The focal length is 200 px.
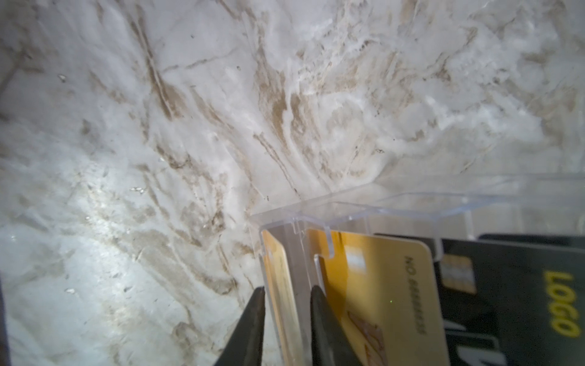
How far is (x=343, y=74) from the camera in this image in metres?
0.131

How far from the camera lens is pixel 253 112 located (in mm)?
122

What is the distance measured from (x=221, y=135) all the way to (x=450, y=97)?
0.159m

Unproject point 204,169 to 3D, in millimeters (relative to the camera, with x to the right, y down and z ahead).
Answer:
(-48, -6, 117)

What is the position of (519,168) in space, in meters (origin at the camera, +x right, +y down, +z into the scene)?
(0.178, -0.009, 0.157)

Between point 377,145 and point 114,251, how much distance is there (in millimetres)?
165

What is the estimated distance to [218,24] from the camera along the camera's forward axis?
11.7cm

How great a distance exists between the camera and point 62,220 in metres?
0.106

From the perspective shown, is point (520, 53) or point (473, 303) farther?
point (520, 53)

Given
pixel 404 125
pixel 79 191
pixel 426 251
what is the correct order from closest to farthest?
pixel 426 251
pixel 79 191
pixel 404 125

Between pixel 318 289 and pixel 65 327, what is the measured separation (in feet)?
0.438

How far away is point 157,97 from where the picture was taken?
4.43 inches

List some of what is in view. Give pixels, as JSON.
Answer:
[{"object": "clear acrylic stand", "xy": [348, 211]}]

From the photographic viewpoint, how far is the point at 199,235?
11.8 centimetres

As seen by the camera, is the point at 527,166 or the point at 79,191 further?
the point at 527,166

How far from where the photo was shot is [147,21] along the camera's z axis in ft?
0.364

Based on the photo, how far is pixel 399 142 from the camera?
0.455 ft

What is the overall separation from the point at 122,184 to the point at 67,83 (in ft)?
0.178
